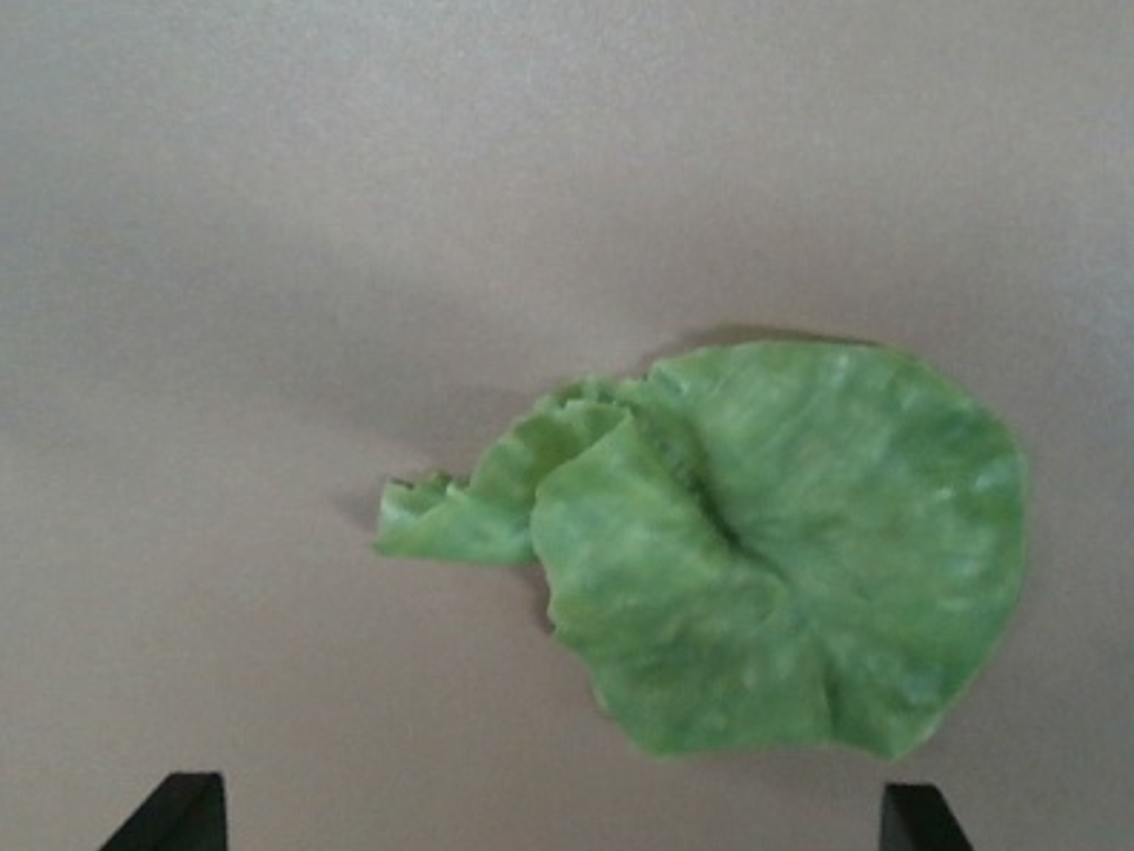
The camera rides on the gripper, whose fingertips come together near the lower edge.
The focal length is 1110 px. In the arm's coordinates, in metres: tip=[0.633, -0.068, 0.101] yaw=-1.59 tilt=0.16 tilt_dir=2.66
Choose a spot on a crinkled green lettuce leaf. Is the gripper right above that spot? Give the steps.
Crinkled green lettuce leaf: pixel (771, 531)
Spot straight below the gripper: (607, 599)
Error right in the image ≈ 0.038 m
Error up in the image ≈ 0.014 m
Image right, in the arm's axes = (cos(yaw), sin(yaw)) = (cos(-1.59), sin(-1.59)) = (-0.019, -1.000)
Image up, in the arm's axes = (-sin(yaw), cos(yaw)) = (1.000, -0.019)
Move = error right × image right + error up × image up = 0.038 × (-0.019, -1.000) + 0.014 × (1.000, -0.019) = (0.013, -0.038) m
Target = tip + move = (0.633, -0.068) + (0.013, -0.038) = (0.646, -0.106) m
Length of the move = √(0.013² + (-0.038)²) = 0.040 m
Lined up (within 0.02 m)? 0.040 ≥ 0.02, so no
